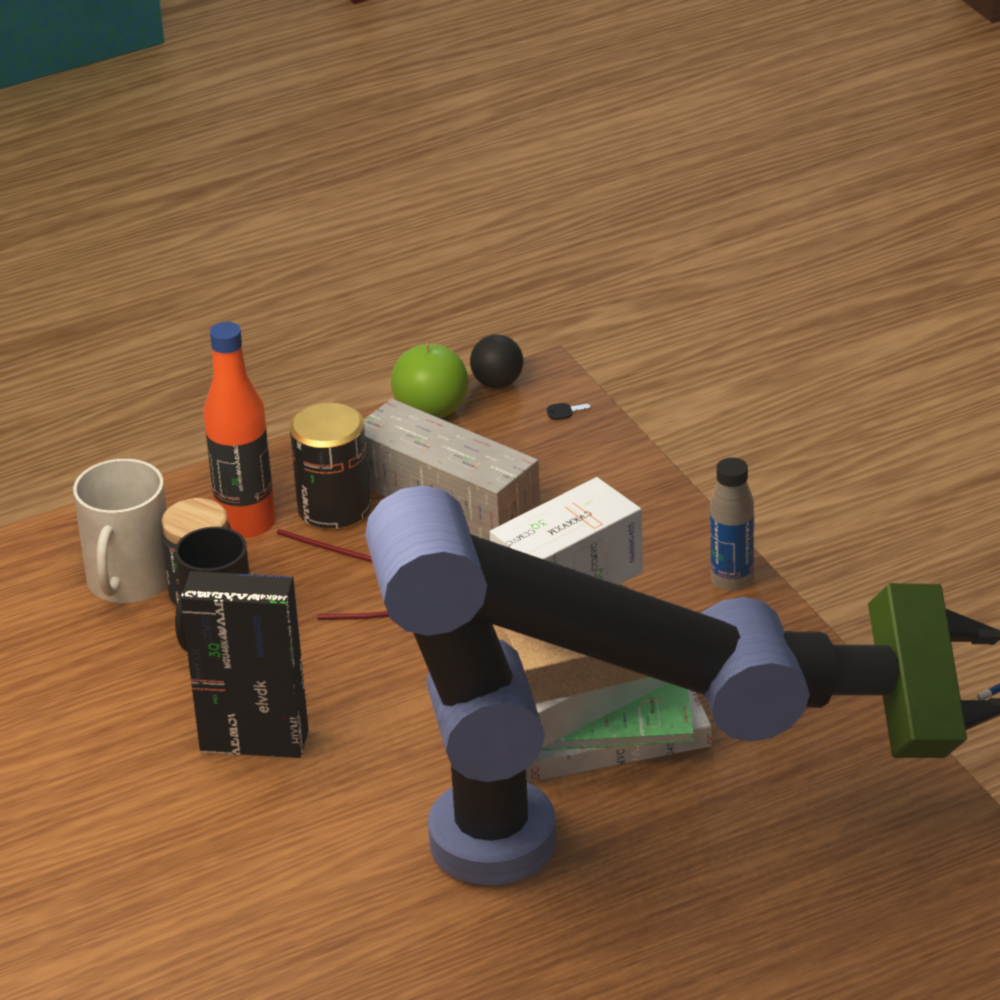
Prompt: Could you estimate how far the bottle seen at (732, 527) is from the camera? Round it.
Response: 11 ft

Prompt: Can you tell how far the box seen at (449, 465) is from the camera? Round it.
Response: 11 ft

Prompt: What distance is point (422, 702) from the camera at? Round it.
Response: 11 ft

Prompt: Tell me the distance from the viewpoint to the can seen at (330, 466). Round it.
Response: 11 ft

